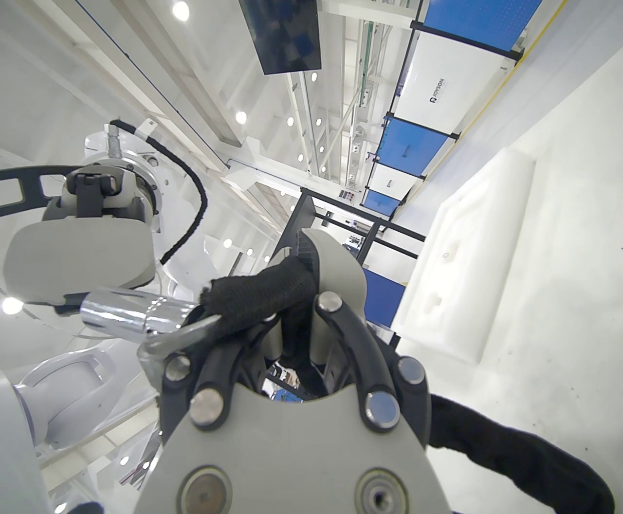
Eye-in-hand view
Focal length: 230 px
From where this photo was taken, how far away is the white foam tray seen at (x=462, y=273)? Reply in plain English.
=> The distance from the camera to the white foam tray seen at (x=462, y=273) is 0.3 m.
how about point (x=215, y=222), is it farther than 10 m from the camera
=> No
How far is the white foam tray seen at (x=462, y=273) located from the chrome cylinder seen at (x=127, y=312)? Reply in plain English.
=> Taking depth into account, the white foam tray seen at (x=462, y=273) and the chrome cylinder seen at (x=127, y=312) are 0.4 m apart.
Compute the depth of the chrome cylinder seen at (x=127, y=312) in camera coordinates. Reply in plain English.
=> The chrome cylinder seen at (x=127, y=312) lies at roughly 0.1 m from the camera.
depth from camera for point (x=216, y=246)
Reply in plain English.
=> In this image, the depth of point (x=216, y=246) is roughly 5.8 m.
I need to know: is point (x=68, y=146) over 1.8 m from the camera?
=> Yes
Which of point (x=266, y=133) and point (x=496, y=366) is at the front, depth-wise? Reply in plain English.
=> Depth-wise, of point (x=266, y=133) and point (x=496, y=366), the nearer is point (x=496, y=366).
